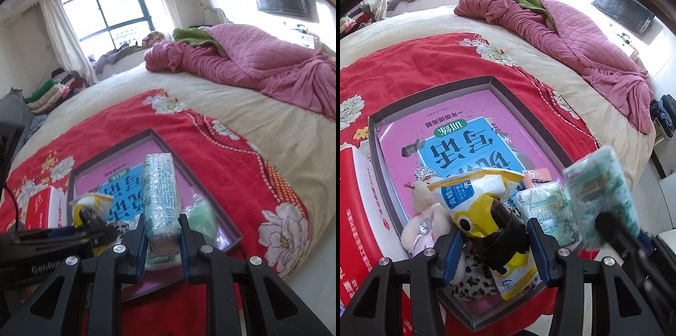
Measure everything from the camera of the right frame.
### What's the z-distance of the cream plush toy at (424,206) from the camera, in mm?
Approximately 112mm.

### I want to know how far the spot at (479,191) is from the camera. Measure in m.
It's 0.093m away.

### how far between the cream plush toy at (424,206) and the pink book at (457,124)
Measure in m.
Around 0.145m.

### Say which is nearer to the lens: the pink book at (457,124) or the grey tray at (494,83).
The pink book is in front.

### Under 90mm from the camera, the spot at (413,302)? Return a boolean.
True

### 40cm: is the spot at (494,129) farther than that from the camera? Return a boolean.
False

